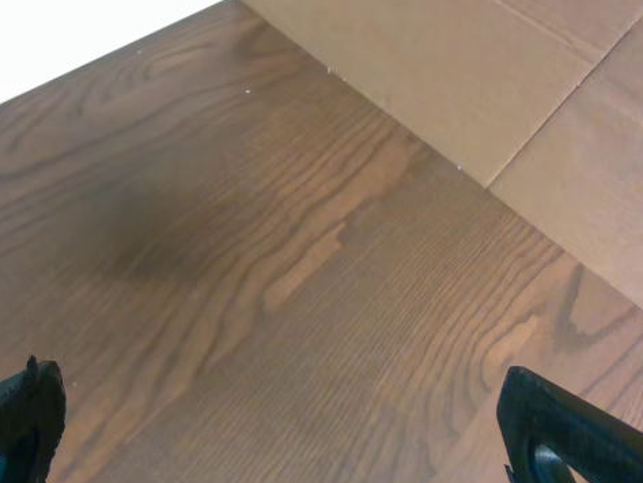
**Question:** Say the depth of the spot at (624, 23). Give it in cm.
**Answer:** ~33.7 cm.

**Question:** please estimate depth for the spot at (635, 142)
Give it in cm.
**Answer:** ~38.1 cm.

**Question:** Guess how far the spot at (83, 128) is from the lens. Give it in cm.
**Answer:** ~43.1 cm.

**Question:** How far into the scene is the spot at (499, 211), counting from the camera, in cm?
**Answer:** ~49.5 cm.

